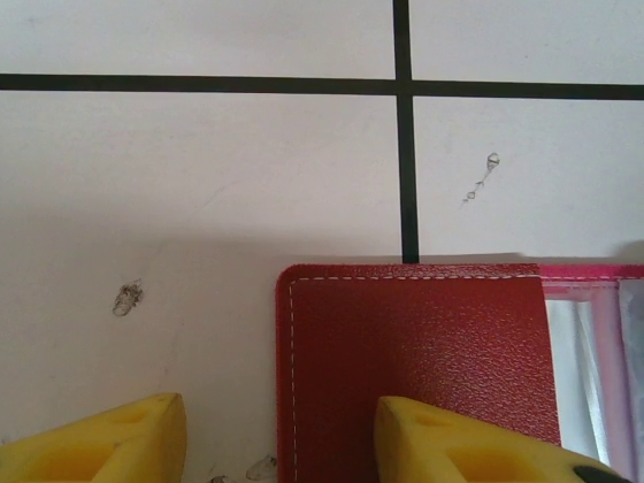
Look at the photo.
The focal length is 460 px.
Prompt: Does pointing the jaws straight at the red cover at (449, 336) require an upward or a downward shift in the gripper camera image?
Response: up

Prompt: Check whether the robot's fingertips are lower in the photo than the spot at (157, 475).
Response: no

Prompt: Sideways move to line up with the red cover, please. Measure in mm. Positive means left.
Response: -36

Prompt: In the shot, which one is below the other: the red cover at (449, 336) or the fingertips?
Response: the fingertips

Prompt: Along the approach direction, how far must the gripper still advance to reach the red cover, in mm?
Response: 9

